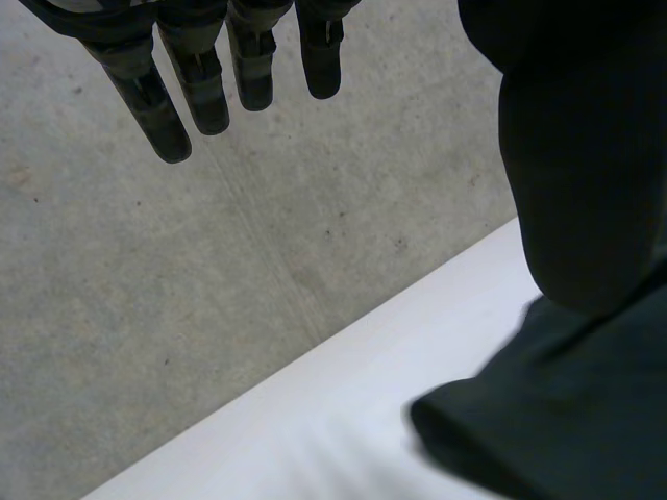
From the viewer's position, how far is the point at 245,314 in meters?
0.62

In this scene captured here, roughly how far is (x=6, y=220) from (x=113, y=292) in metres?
0.16

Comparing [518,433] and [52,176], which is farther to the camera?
[52,176]

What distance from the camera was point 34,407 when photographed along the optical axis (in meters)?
0.52

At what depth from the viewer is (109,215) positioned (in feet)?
1.85

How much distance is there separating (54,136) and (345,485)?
56.1cm

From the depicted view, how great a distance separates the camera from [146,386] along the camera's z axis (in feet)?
1.87

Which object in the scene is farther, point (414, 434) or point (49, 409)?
point (49, 409)

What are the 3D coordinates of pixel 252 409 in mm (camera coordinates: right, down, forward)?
(-107, 205, 533)

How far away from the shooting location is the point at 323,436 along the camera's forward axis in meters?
0.38

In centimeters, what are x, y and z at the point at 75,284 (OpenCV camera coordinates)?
(-34.8, 4.2, 54.6)

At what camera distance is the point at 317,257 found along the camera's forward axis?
0.67m

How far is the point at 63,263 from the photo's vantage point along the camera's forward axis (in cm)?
54.1

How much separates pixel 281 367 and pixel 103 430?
255 millimetres

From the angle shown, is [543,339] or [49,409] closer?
[543,339]

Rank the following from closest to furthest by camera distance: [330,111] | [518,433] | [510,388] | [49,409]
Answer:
[518,433]
[510,388]
[49,409]
[330,111]

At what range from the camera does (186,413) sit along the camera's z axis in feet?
1.93

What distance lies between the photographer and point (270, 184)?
0.65 m

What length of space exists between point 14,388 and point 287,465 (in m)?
0.40

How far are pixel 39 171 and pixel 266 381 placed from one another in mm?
425

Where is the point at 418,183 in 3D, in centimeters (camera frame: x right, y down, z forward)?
(15.3, -12.7, 74.5)

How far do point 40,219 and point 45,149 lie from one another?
9.4 centimetres

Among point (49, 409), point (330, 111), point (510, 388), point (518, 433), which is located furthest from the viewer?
point (330, 111)
